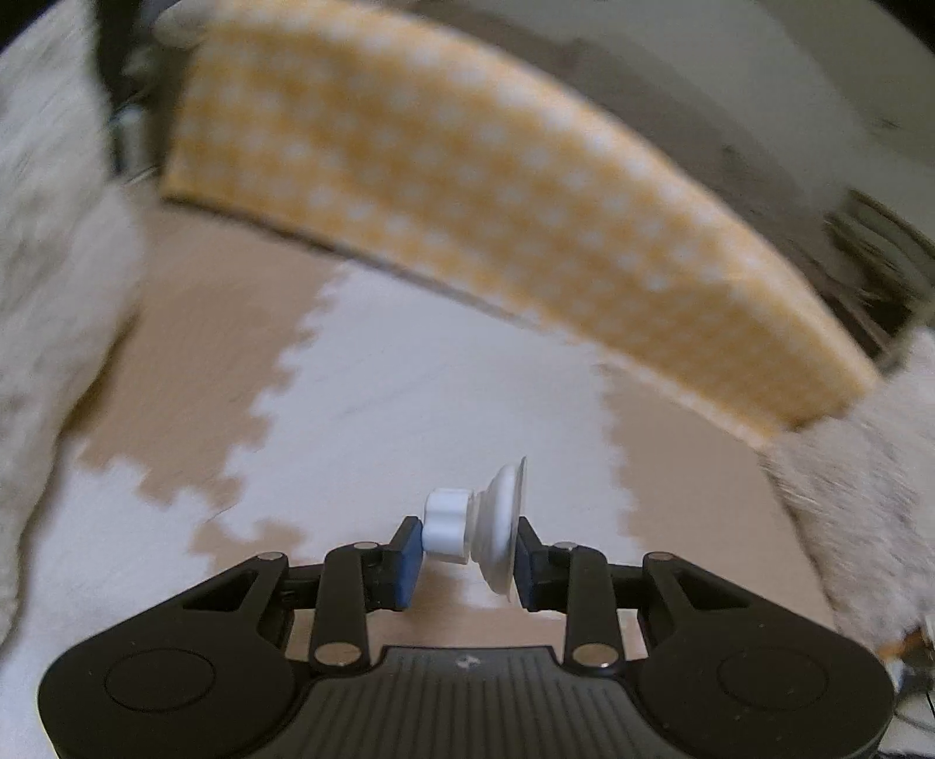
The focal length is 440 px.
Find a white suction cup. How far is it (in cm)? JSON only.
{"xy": [484, 528], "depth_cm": 14.9}
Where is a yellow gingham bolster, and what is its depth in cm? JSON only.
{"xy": [467, 193], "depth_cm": 33.3}
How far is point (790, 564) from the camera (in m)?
0.408
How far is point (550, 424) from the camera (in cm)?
36.1
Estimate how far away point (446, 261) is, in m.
0.393
